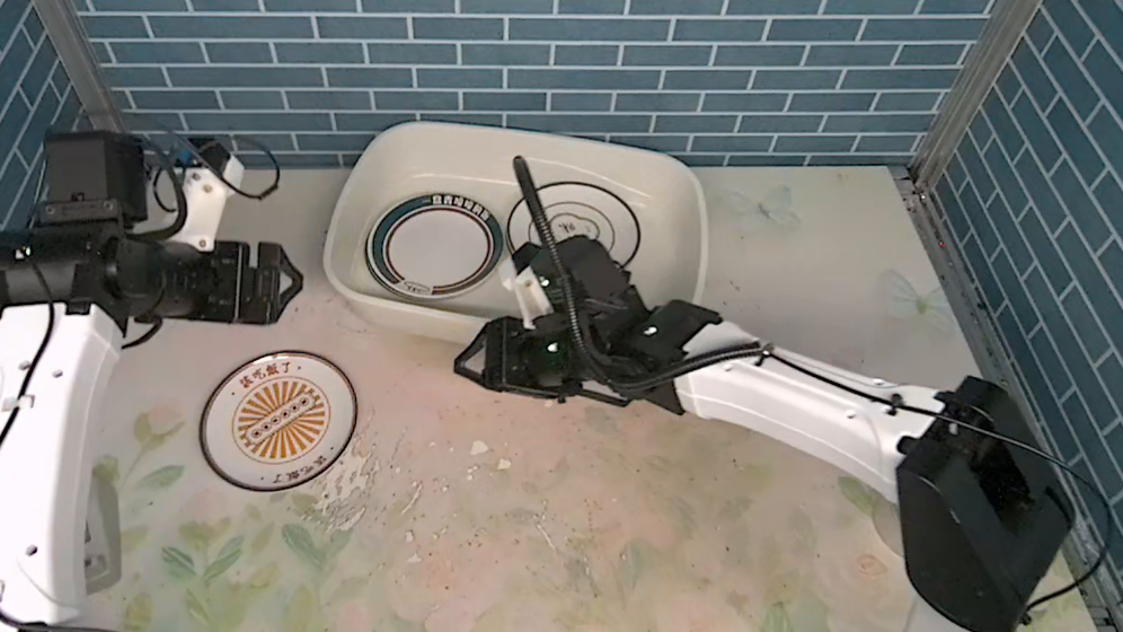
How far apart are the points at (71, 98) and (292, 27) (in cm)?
31.6
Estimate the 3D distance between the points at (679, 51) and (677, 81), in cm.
4.9
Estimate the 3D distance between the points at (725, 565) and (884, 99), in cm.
69.5
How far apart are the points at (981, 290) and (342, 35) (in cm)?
94.1
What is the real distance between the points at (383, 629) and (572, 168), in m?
0.635
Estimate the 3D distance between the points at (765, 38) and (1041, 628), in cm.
73.3
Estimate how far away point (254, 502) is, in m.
0.910
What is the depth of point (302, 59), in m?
1.114
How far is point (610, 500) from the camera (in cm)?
91.7
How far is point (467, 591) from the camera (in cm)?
85.1
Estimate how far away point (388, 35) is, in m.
1.090
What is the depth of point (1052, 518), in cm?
50.6
